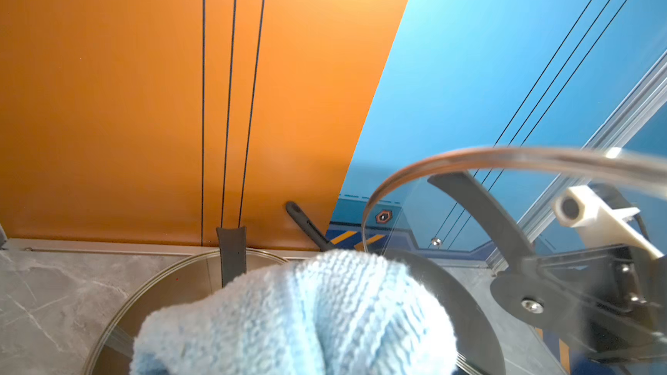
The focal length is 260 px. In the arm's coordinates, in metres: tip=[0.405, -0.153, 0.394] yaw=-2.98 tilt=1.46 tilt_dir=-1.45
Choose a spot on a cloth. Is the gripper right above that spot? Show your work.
Cloth: at (371, 352)
Going straight down, the gripper lands at: (337, 335)
Gap right in the picture ≈ -0.002 m
Gap up in the picture ≈ -0.021 m
Picture right, in the arm's axes = (cos(yaw), sin(yaw)) = (cos(-2.98), sin(-2.98)) = (-0.987, -0.161)
Picture up, in the arm's axes = (-sin(yaw), cos(yaw)) = (0.161, -0.987)
Move = gap right × picture right + gap up × picture up = -0.002 × (-0.987, -0.161) + (-0.021) × (0.161, -0.987) = (-0.001, 0.021) m
Target = tip + move = (0.405, -0.153) + (-0.001, 0.021) = (0.404, -0.132) m
Length of the move = √((-0.001)² + 0.021²) = 0.021 m
Lined up (within 0.02 m)? 0.021 ≥ 0.02, so no
